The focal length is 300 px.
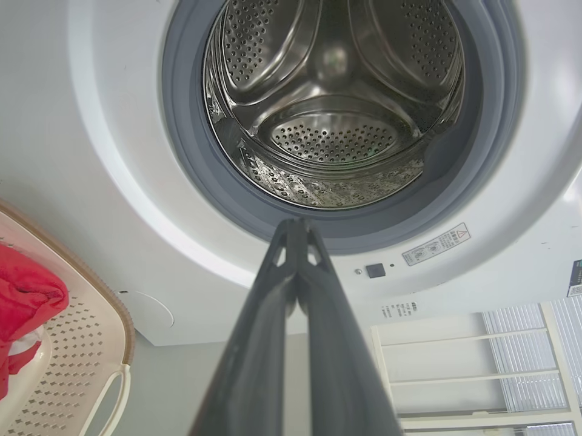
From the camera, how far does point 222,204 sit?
14.94 inches

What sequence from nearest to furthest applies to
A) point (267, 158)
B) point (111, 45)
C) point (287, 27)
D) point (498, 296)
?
point (111, 45), point (498, 296), point (287, 27), point (267, 158)

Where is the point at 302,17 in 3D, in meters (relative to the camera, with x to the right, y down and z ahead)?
(0.021, -0.398, 0.572)

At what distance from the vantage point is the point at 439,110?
2.044 ft

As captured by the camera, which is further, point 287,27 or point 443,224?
point 287,27

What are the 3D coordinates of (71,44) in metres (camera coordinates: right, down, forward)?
(-0.206, -0.163, 0.273)

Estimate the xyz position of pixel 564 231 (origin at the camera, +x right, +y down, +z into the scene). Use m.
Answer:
(0.296, 0.015, 0.303)

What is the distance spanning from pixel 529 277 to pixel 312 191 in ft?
1.534

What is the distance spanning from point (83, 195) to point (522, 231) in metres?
0.524

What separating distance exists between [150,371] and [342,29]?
2.559 ft

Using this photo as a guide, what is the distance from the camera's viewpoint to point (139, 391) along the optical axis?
57.2cm

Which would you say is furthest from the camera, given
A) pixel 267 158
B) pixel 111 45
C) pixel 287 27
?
pixel 267 158

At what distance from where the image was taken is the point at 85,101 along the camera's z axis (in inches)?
12.17

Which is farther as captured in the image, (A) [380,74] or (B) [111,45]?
(A) [380,74]

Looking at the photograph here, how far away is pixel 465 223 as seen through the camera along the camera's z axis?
0.338 m

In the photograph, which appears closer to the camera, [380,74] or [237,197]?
[237,197]

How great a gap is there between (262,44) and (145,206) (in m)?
0.446

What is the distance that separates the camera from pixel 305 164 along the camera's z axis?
767mm

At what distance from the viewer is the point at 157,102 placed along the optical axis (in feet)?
1.025

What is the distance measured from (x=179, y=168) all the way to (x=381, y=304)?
320 millimetres

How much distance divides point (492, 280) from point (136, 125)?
0.460 metres

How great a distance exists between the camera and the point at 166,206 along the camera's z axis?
1.290ft

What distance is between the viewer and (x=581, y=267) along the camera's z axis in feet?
1.079
